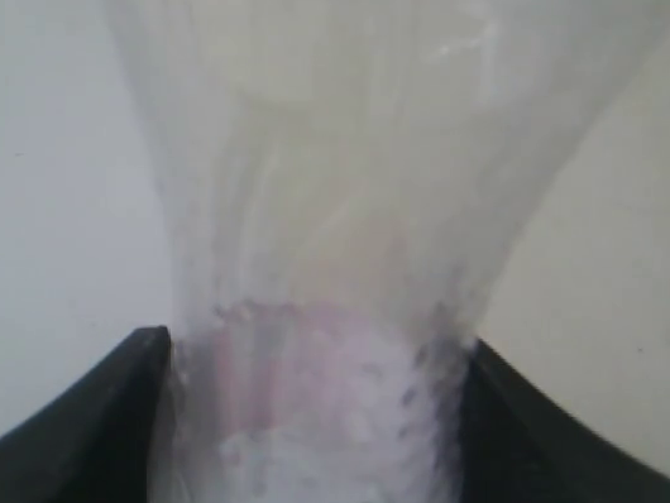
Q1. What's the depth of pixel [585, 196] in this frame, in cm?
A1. 33.0 cm

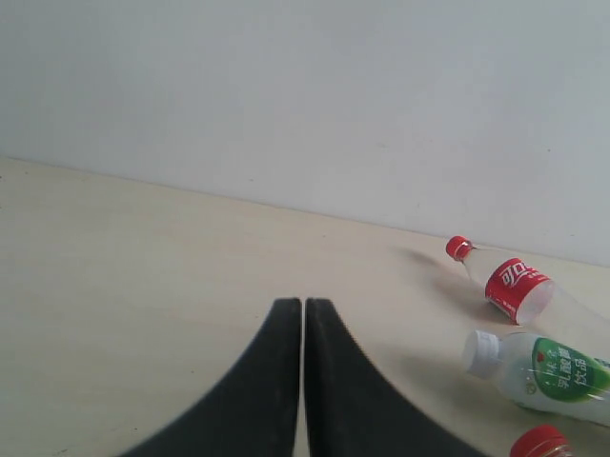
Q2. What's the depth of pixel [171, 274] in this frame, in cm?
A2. 49.6 cm

